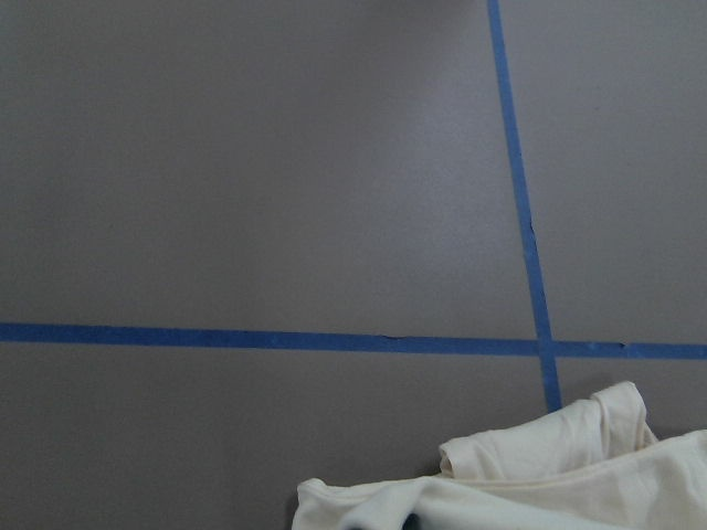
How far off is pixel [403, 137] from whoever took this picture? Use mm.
~358 mm
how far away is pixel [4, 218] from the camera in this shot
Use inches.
~11.8 in
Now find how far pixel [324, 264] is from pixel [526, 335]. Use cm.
~13.3 cm
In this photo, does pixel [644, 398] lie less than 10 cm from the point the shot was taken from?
No
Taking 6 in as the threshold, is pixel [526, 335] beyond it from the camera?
Yes
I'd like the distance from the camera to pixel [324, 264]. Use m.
~0.317 m
